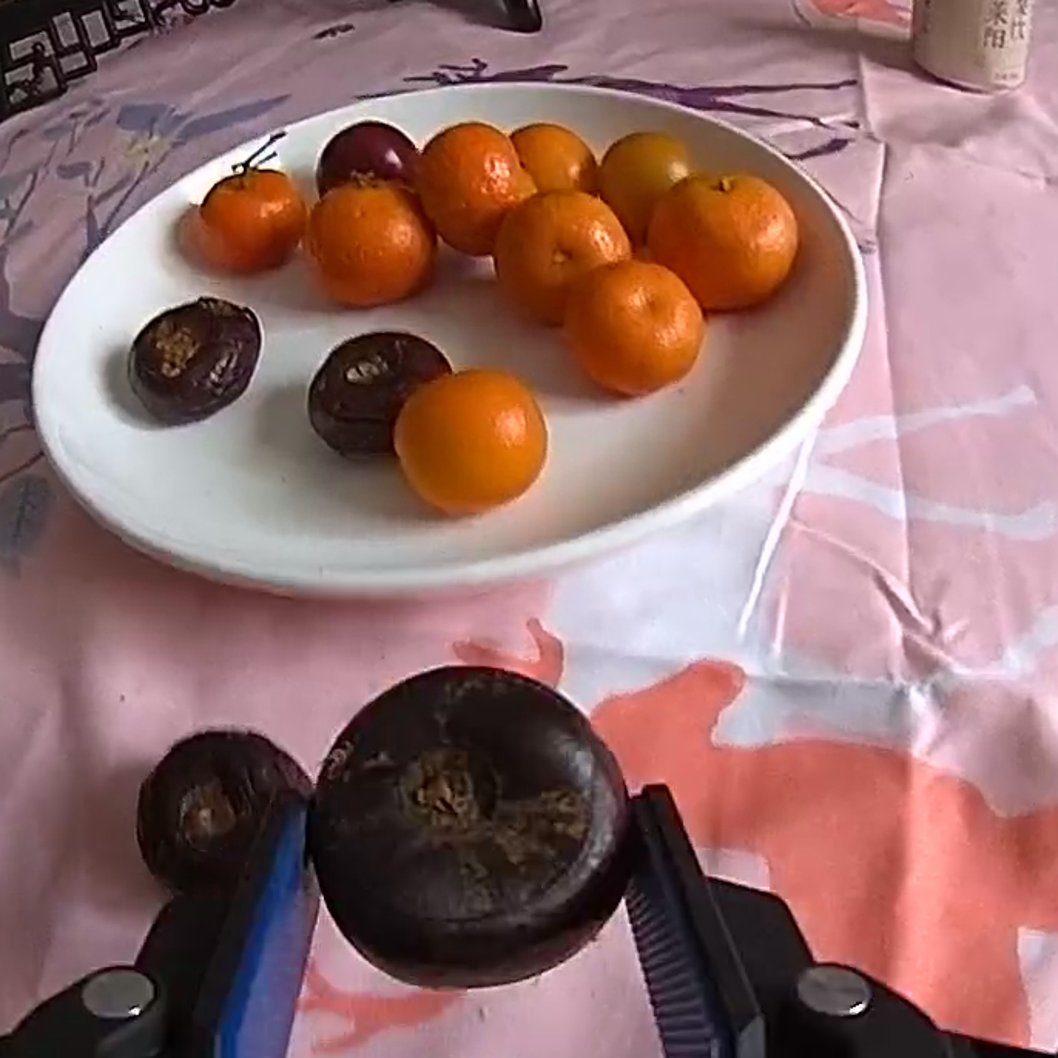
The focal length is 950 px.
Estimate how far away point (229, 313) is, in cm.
28.0
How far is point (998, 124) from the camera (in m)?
0.348
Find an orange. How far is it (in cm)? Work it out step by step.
Position in the image: (471, 432)
Edges: (399, 466), (541, 414)
Apparent size = √((541 - 399)² + (466 - 414)²) = 151 px
Real size ≈ 3.7 cm
Distance from the camera = focal length × real size / apparent size = 950 × 3.7 / 151 = 23.3 cm
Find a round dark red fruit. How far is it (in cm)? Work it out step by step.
Position in the image: (471, 808)
Edges: (311, 819), (627, 837)
Apparent size = √((627 - 311)² + (837 - 819)²) = 317 px
Real size ≈ 3.9 cm
Distance from the camera = focal length × real size / apparent size = 950 × 3.9 / 317 = 11.7 cm
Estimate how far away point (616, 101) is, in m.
0.334
